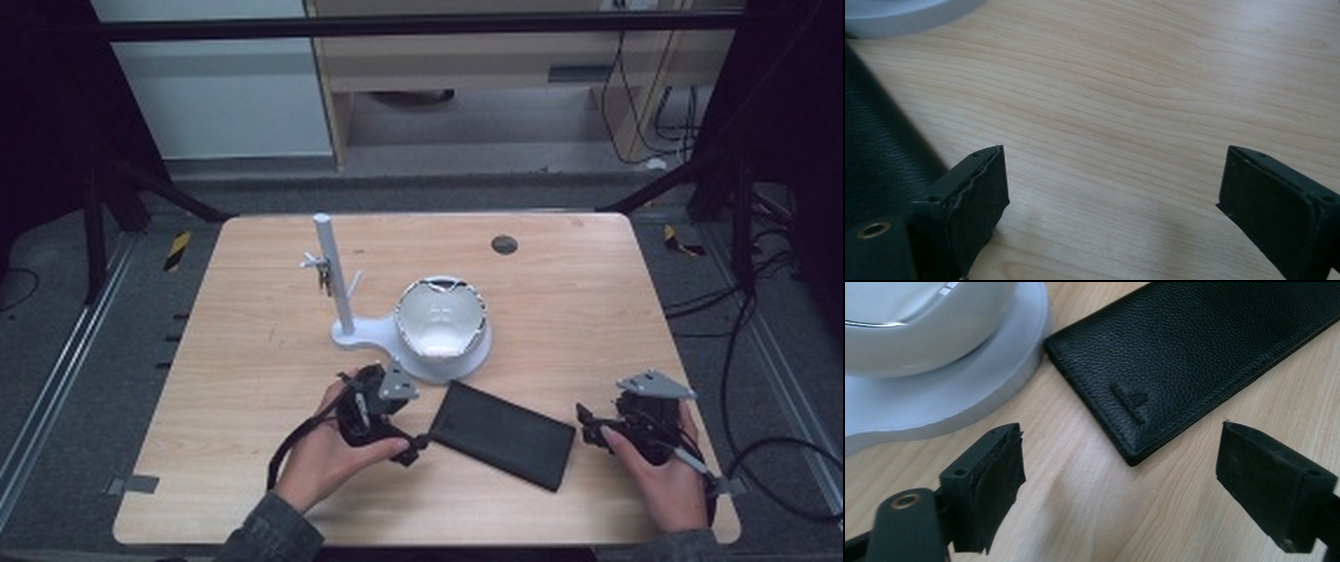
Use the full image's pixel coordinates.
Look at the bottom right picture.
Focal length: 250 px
Camera-to-wallet at pixel [1195, 357] range, in mm? Number only.
Answer:
145
Camera-to-surface at [922, 392] range, in mm? Number only.
Answer:
150
Camera-to-surface at [1051, 436] range, in mm? Number only.
Answer:
149
Camera-to-surface at [1033, 512] range, in mm? Number only.
Answer:
133
Camera-to-surface at [983, 362] range, in mm? Number only.
Answer:
156
Camera-to-surface at [1179, 314] range, in mm? Number only.
Answer:
156
